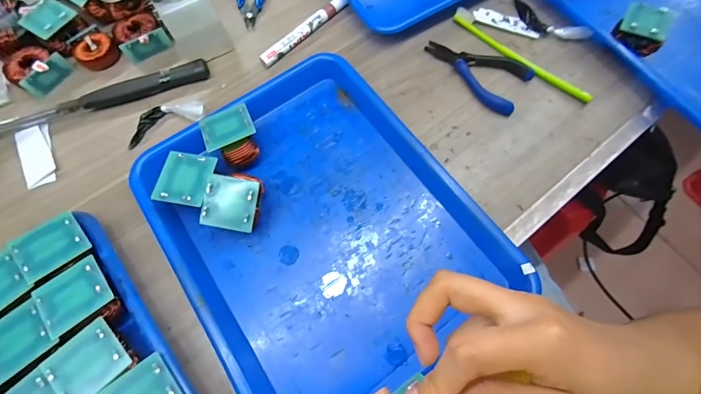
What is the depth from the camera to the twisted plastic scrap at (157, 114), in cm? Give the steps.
Edges: (130, 139), (204, 107)
Physical size parallel to the image plane ≈ 8.7 cm
Size in pixels = sqrt((204 - 130)^2 + (139 - 107)^2) = 81 px
Focal length ≈ 370 px
Depth = focal length * physical size / size in pixels = 370 * 8.7 / 81 = 39.7 cm
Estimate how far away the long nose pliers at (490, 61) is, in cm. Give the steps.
Edges: (424, 50), (510, 102)
Physical size parallel to the image plane ≈ 11.8 cm
Size in pixels = sqrt((510 - 424)^2 + (102 - 50)^2) = 100 px
Depth = focal length * physical size / size in pixels = 370 * 11.8 / 100 = 43.7 cm
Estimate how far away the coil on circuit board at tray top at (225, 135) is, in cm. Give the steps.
Edges: (220, 111), (242, 168)
Physical size parallel to the image plane ≈ 6.1 cm
Size in pixels = sqrt((242 - 220)^2 + (168 - 111)^2) = 61 px
Depth = focal length * physical size / size in pixels = 370 * 6.1 / 61 = 37.0 cm
